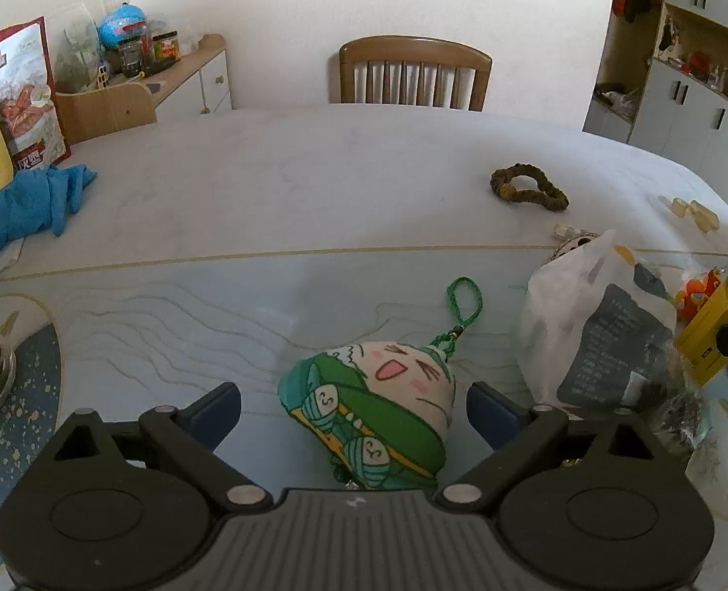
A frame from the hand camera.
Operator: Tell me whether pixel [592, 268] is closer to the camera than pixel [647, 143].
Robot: Yes
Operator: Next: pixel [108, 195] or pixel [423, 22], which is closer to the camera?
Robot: Pixel [108, 195]
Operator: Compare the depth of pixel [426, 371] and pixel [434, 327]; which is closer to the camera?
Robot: Pixel [426, 371]
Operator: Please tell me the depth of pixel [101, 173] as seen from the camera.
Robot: ~35.1 centimetres
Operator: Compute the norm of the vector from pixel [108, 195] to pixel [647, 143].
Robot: ~288.6 centimetres
